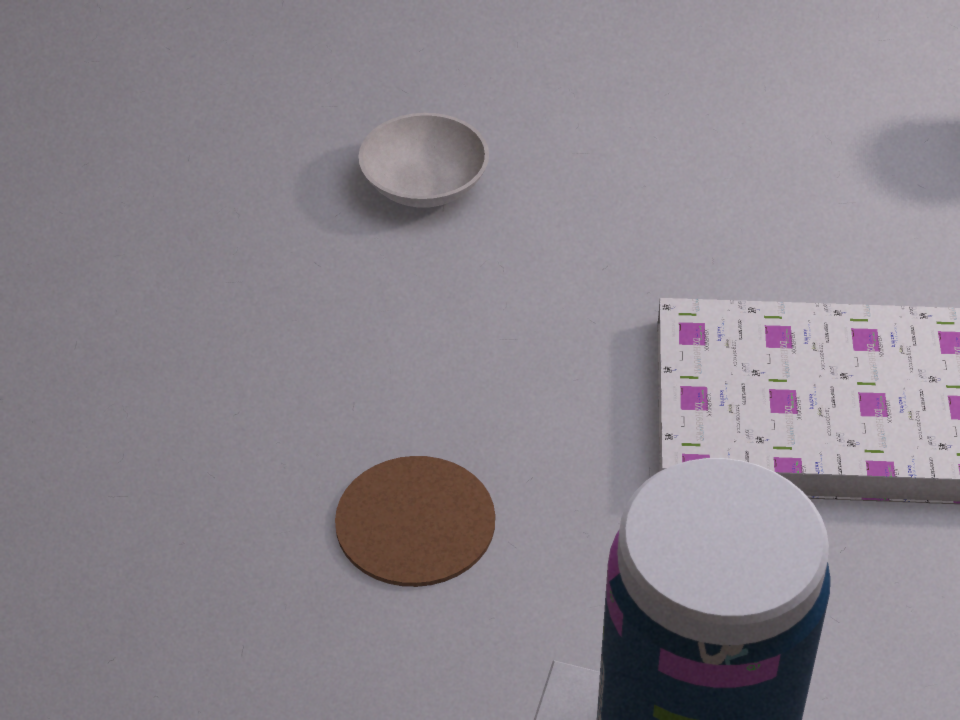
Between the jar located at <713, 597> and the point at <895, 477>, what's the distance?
0.544 metres
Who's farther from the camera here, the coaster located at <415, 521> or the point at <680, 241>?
the point at <680, 241>
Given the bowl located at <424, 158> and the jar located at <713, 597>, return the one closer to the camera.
the jar
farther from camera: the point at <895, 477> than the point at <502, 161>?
no
